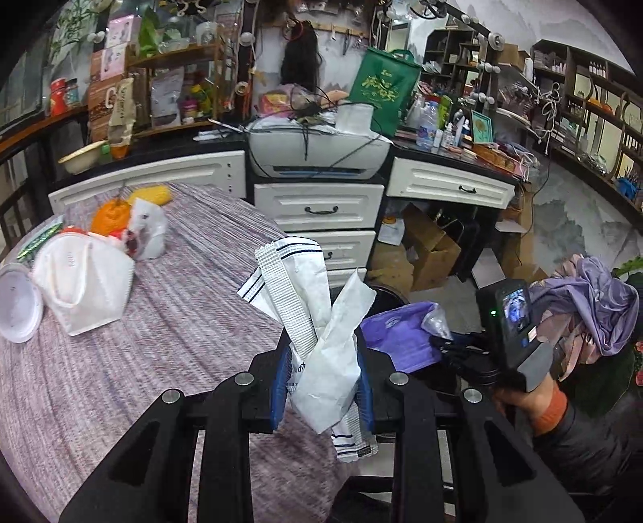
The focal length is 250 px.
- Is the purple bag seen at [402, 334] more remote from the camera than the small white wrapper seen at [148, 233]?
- yes
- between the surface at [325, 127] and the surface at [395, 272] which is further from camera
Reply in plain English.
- Ranking the surface at [325, 127] and the surface at [395, 272] by depth, the farther comes out as the surface at [395, 272].
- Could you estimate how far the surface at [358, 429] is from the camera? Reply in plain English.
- The surface at [358, 429] has a depth from the camera of 0.092 m.
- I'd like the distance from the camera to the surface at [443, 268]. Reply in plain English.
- The distance between the lens and the surface at [443, 268] is 1.233 m.
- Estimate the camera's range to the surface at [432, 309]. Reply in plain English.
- From the lens, the surface at [432, 309] is about 0.351 m away.
